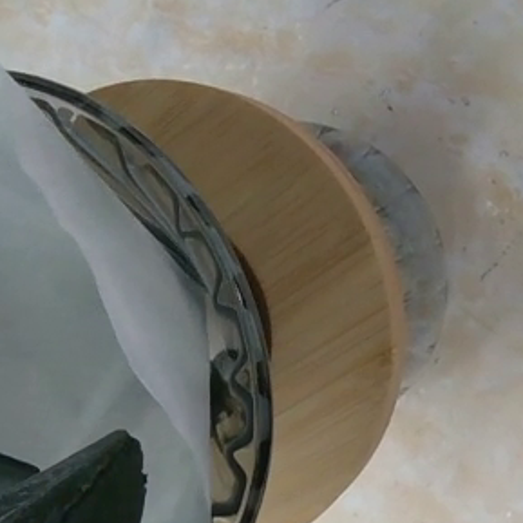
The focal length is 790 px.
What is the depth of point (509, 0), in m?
0.259
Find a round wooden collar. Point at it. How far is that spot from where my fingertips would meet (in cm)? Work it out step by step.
Where the fingertips would meet: at (352, 446), depth ~ 14.9 cm
Round wooden collar: at (285, 198), depth ~ 17.7 cm
Forward = object depth - fingertip depth = 17.7 - 14.9 = 2.8 cm
Right of the fingertips ~ -1.6 cm
Down from the fingertips ~ -5.2 cm
Total distance = sqrt(forward**2 + right**2 + down**2) = sqrt(2.8**2 + (-1.6)**2 + (-5.2)**2) = 6.1 cm
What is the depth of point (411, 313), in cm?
28.6
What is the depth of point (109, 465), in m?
0.128
